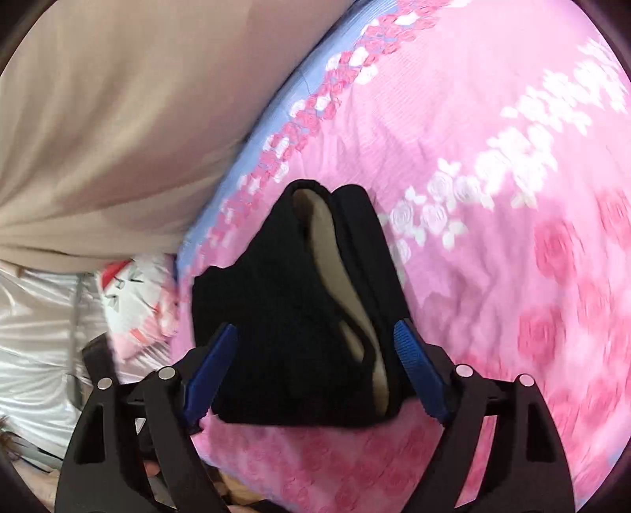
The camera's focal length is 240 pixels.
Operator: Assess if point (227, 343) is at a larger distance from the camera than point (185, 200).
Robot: nope
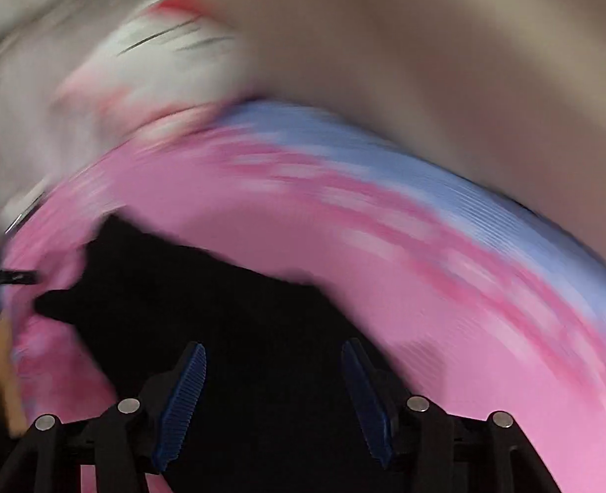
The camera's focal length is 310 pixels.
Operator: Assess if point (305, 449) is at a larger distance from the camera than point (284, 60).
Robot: nope
